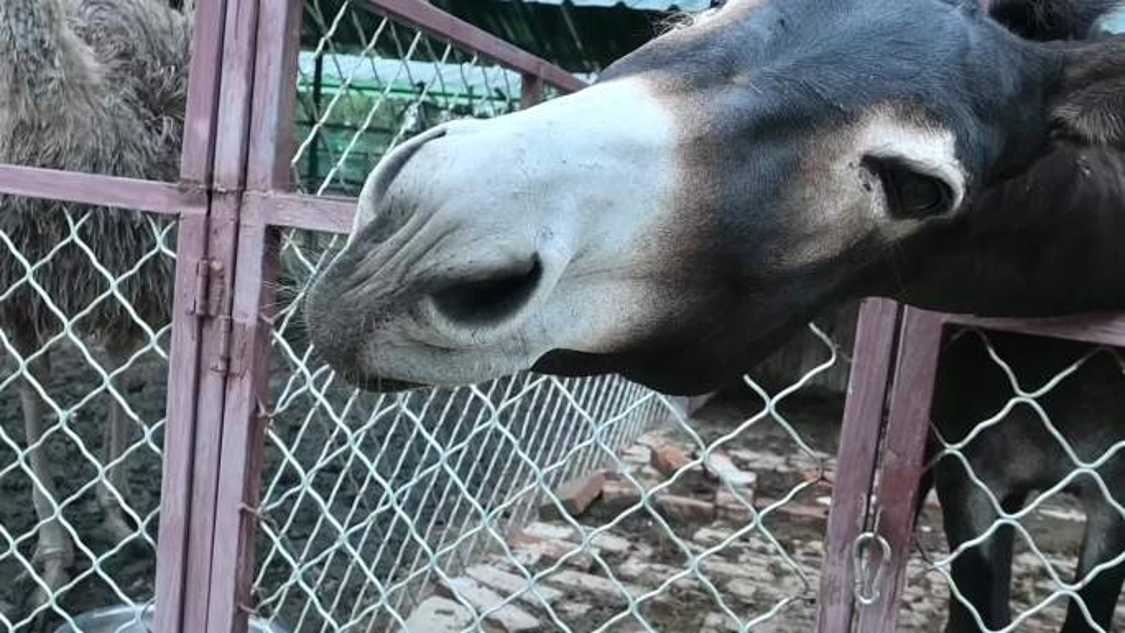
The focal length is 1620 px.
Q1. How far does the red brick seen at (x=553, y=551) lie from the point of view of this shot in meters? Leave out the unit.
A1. 3.40

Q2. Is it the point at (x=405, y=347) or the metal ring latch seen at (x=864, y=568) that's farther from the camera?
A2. metal ring latch seen at (x=864, y=568)

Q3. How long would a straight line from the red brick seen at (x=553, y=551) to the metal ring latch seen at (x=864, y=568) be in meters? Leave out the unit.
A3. 1.79

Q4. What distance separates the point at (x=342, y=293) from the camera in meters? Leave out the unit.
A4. 1.37

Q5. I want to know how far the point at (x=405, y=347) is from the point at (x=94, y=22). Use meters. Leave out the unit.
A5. 2.27

